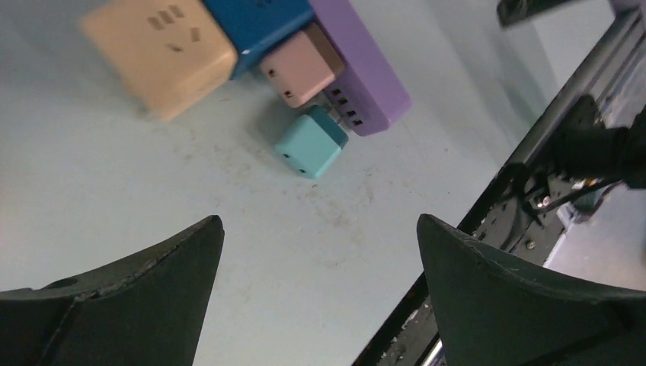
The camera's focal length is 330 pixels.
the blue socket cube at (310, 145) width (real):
2 inches
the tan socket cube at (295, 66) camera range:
9 inches
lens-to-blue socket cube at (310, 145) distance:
10 inches
